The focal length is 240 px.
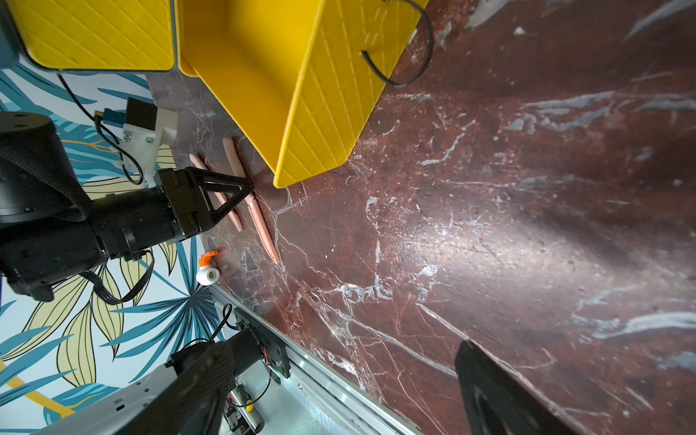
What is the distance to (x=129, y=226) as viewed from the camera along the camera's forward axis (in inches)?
9.06

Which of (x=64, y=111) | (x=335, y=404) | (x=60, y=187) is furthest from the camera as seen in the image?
(x=64, y=111)

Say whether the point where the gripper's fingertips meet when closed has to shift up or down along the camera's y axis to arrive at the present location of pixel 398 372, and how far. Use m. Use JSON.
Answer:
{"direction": "down", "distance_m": 0.091}

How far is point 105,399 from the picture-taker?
0.324 m

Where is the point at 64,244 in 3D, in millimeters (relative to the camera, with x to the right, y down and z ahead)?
(-226, 23, 199)

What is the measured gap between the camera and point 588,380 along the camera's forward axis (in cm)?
12.8

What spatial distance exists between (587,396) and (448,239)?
0.333ft

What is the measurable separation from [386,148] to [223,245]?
1.438ft

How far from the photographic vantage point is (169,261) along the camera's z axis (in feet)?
2.115

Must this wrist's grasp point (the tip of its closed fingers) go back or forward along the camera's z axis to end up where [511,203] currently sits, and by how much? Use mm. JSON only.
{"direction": "forward", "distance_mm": 33}

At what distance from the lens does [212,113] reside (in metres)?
0.351

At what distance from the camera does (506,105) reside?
0.386 ft

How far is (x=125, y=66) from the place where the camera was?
0.160 metres

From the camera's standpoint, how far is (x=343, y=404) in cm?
33.5

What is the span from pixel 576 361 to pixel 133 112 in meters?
0.397

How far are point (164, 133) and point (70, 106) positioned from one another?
45.9cm

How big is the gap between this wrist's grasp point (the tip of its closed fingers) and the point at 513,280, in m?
0.108

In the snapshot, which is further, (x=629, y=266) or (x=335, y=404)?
(x=335, y=404)

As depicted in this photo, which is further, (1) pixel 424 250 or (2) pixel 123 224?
(2) pixel 123 224

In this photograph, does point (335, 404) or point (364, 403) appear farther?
point (335, 404)

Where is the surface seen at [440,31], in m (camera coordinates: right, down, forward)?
(0.052, -0.089, 0.127)

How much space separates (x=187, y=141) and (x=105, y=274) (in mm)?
373

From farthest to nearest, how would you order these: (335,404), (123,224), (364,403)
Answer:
(335,404) → (364,403) → (123,224)

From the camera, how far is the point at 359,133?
18.0 centimetres

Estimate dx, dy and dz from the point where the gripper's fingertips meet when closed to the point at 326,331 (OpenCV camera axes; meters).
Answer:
(-0.020, 0.088, 0.213)

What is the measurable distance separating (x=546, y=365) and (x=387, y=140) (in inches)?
6.21

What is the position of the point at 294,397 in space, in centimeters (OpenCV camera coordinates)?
(-8.8, 31.7, 45.2)
